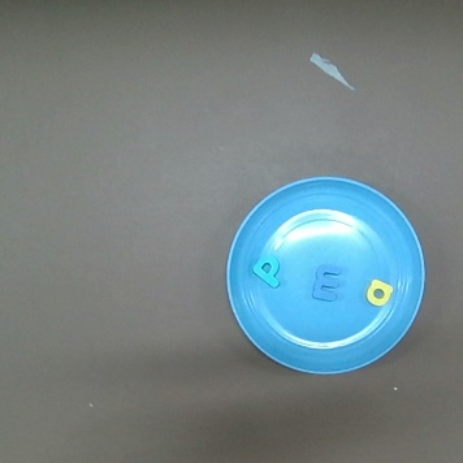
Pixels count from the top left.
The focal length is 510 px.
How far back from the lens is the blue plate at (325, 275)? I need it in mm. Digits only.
524

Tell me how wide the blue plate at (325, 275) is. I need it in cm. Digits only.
19.7

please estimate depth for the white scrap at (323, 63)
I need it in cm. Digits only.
50.9

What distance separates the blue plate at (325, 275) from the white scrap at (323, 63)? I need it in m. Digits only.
0.215

